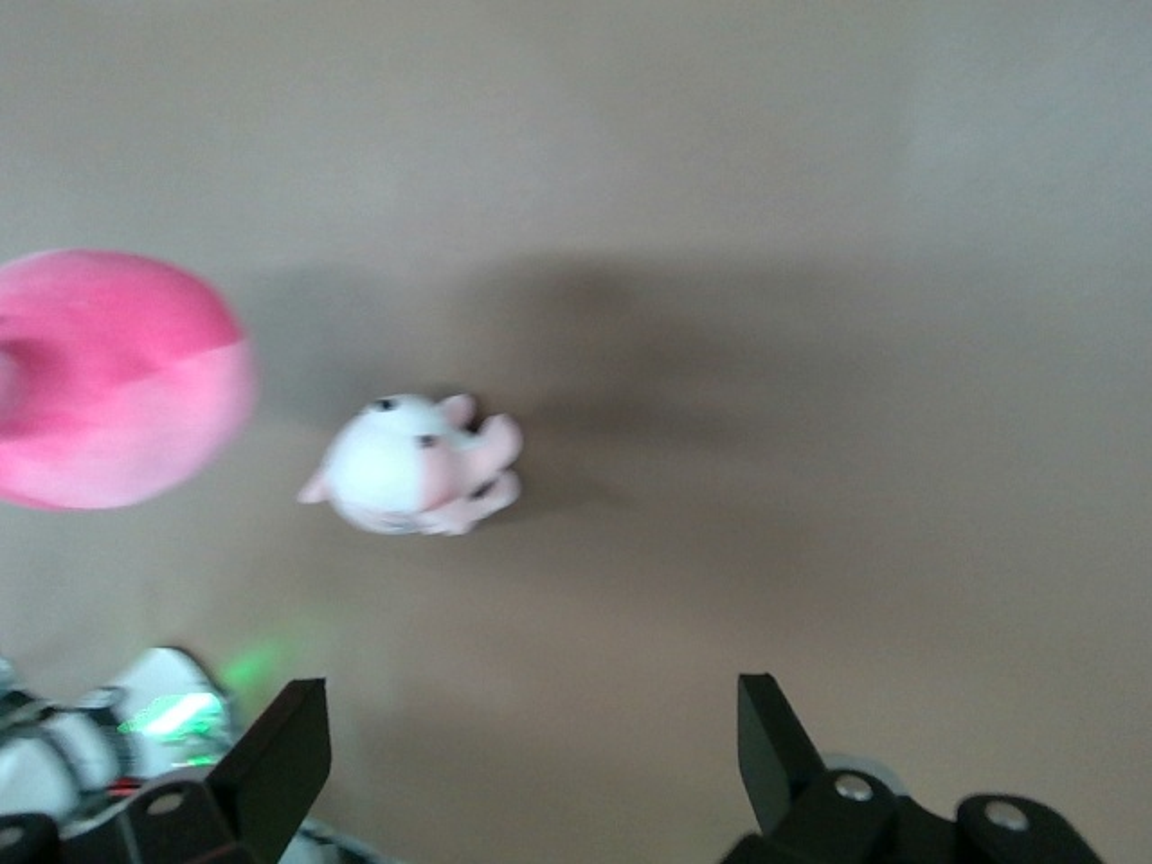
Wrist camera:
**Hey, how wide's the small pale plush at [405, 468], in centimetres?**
11.0 cm

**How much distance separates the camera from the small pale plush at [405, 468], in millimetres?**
Estimated at 537 mm.

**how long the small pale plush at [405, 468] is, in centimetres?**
I make the small pale plush at [405, 468] about 16.4 cm.

